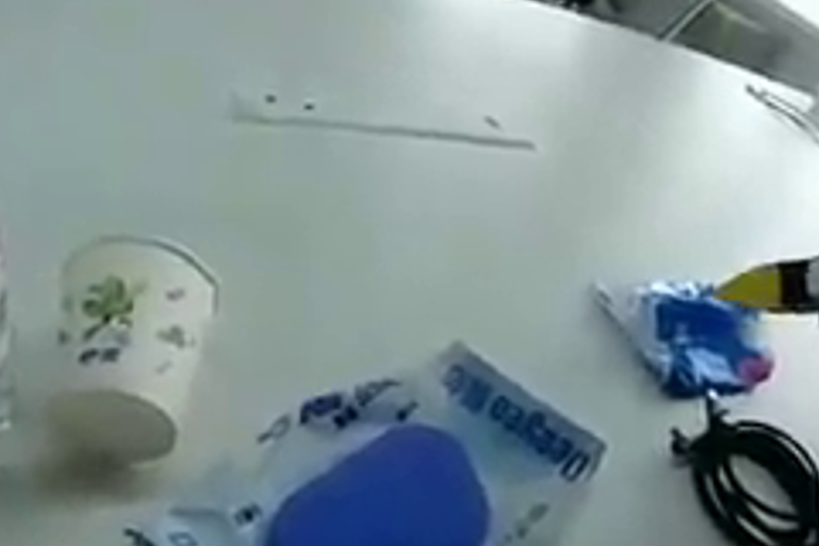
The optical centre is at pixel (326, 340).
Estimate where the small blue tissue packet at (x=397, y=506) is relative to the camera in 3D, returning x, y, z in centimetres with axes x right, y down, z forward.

[3.0, 7.9, 29.9]

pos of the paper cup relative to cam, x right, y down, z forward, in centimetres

[-7.5, -1.1, 28.6]

